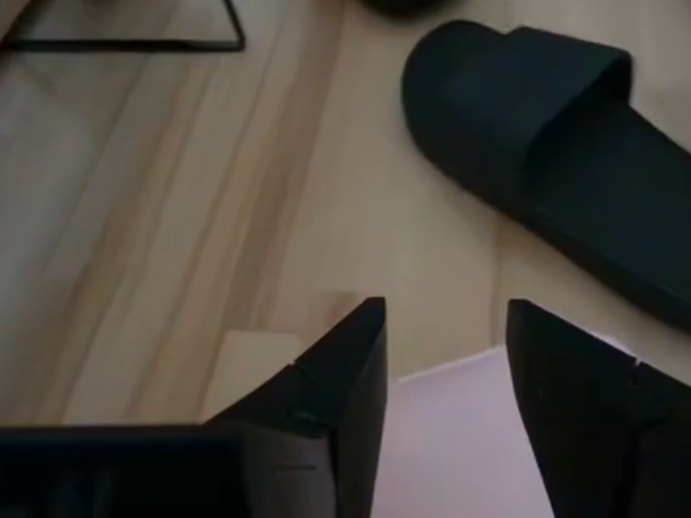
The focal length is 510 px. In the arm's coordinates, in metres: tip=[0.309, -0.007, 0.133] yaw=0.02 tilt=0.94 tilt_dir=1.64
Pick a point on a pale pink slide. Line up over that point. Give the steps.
Pale pink slide: pixel (460, 425)
Going straight down, the gripper lands at: (450, 447)
Error right in the image ≈ 0.005 m
Error up in the image ≈ 0.010 m
Image right, in the arm's axes = (cos(yaw), sin(yaw)) = (cos(0.02), sin(0.02)) = (1.000, 0.020)
Image up, in the arm's axes = (-sin(yaw), cos(yaw)) = (-0.020, 1.000)
Move = error right × image right + error up × image up = 0.005 × (1.000, 0.020) + 0.010 × (-0.020, 1.000) = (0.005, 0.010) m
New position = tip + move = (0.309, -0.007) + (0.005, 0.010) = (0.314, 0.003) m
Distance to move = √(0.005² + 0.010²) = 0.011 m
Lined up before moving (within 0.02 m)? 0.011 < 0.02, so yes
